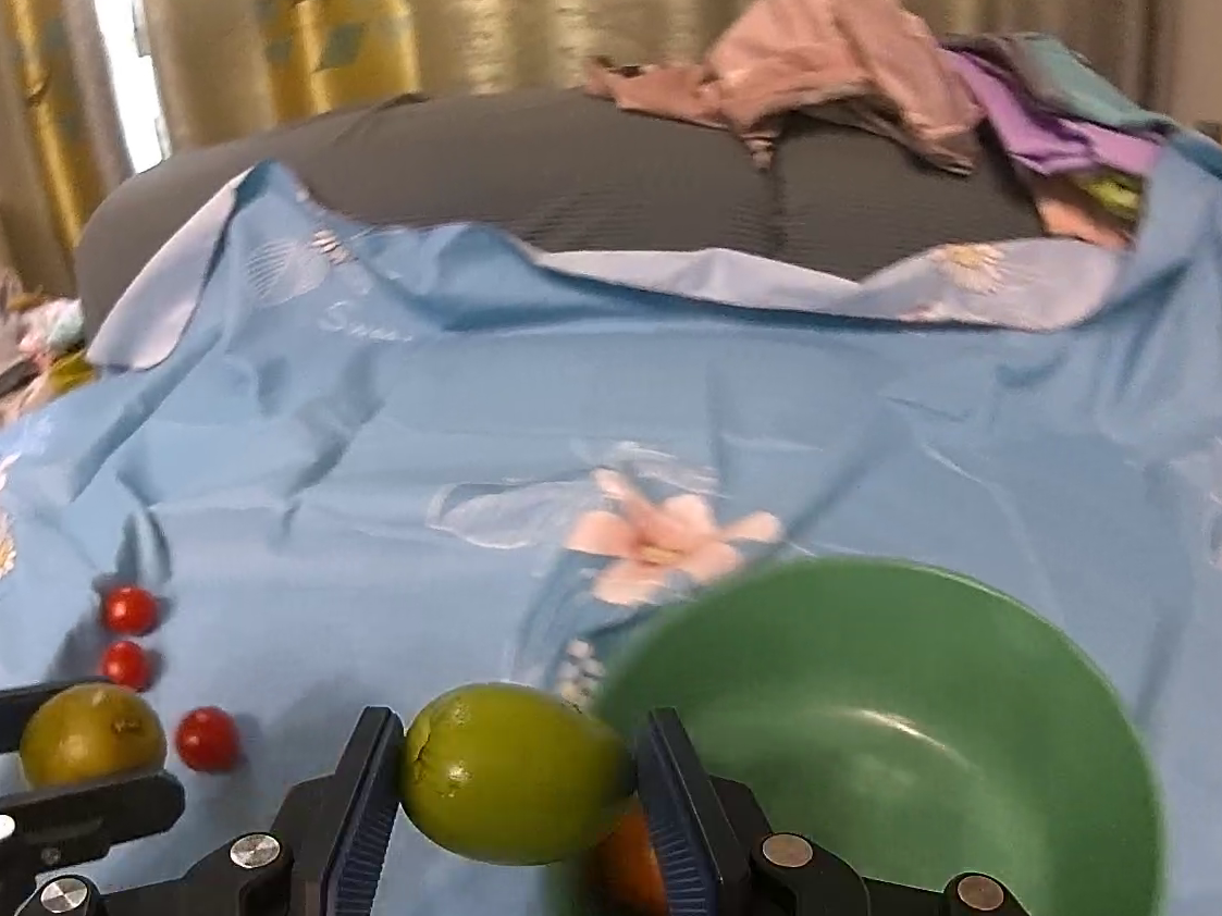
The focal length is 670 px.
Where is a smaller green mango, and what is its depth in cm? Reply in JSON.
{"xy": [511, 772], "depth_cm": 10.2}
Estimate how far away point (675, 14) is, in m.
0.708
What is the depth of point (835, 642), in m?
0.242
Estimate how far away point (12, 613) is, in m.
0.356
